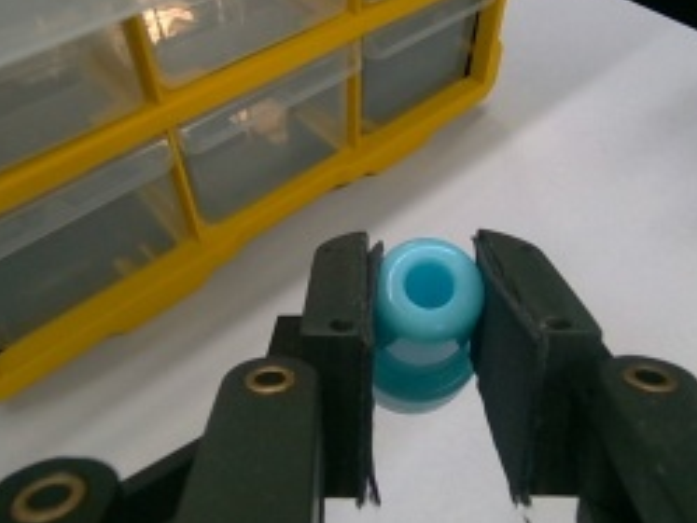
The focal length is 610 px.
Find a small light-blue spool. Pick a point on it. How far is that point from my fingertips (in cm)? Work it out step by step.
Where the fingertips would meet: at (410, 289), depth ≈ 11.4 cm
Small light-blue spool: at (424, 320), depth ≈ 9.3 cm
Ahead = object depth - fingertip depth = 9.3 - 11.4 = -2.1 cm
Right of the fingertips ≈ 0.0 cm
Down from the fingertips ≈ 0.3 cm
Straight-line distance = √(ahead² + right² + down²) = √((-2.1)² + 0.0² + 0.3²) = 2.1 cm
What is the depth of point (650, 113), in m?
0.47
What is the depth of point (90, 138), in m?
0.26
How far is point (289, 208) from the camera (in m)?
0.38
